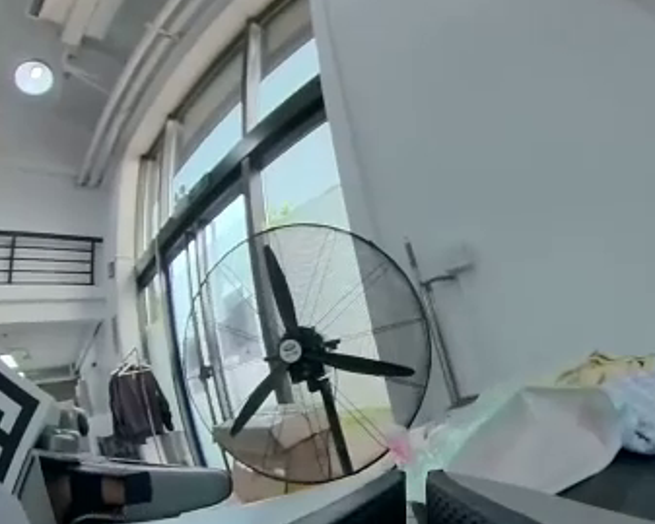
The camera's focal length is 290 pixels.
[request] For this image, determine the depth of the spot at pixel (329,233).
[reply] About 94.1 centimeters.
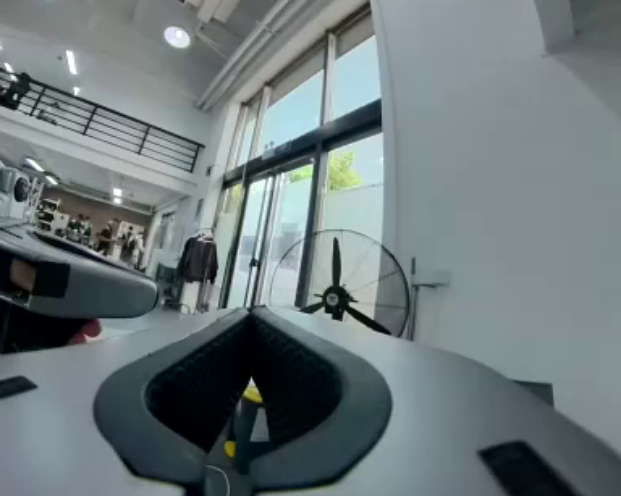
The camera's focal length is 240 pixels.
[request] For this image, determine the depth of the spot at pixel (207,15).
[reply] About 261.4 centimeters.
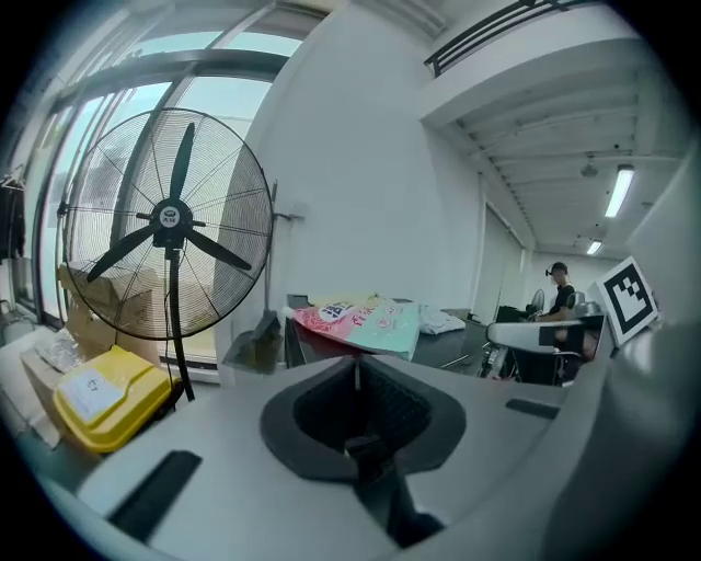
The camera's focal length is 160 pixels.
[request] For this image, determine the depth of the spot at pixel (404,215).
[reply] About 110.7 centimeters.
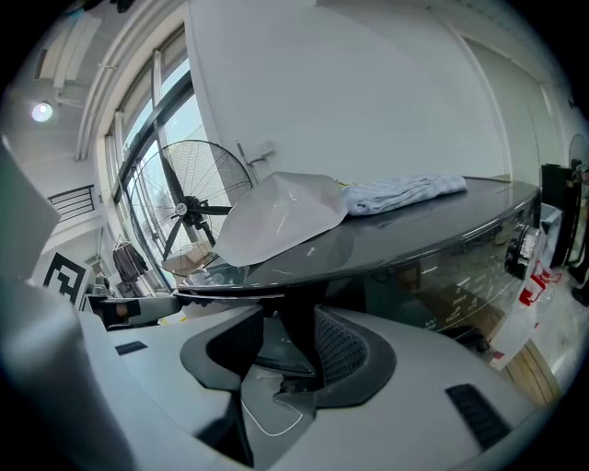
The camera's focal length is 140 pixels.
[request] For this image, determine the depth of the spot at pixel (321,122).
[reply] About 63.6 centimeters.
